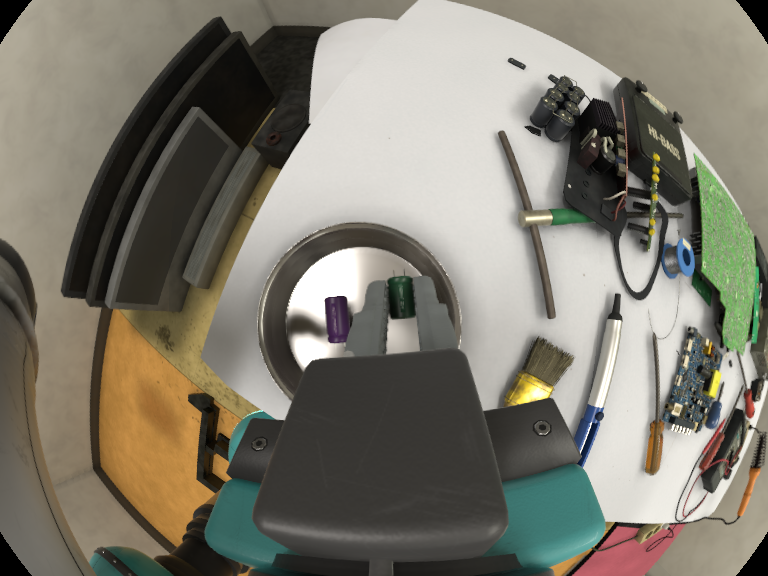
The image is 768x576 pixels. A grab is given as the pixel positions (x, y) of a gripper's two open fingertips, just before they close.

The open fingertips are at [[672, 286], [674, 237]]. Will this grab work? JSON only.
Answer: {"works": true}

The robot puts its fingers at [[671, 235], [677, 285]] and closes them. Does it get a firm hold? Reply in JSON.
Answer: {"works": true}

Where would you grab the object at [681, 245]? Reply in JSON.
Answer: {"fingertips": [[667, 233], [677, 286]]}

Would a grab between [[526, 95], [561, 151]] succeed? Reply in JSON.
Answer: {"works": true}

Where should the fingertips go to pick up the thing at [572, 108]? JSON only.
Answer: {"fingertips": [[523, 104], [573, 146]]}

